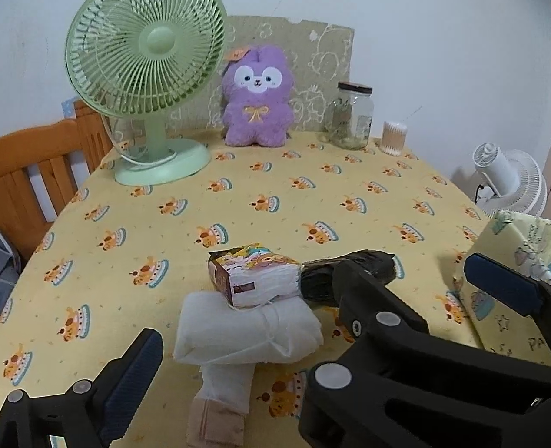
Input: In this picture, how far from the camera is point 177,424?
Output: The camera is 123 millimeters from point 177,424.
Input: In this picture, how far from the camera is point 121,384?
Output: The camera is 64 millimeters from point 121,384.
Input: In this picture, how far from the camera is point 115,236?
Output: The camera is 268 millimeters from point 115,236.
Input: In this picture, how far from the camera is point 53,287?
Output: The camera is 198 millimeters from point 53,287.
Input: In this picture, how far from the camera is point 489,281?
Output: The camera is 113 millimeters from point 489,281.
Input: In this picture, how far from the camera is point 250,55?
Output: The camera is 464 millimeters from point 250,55.
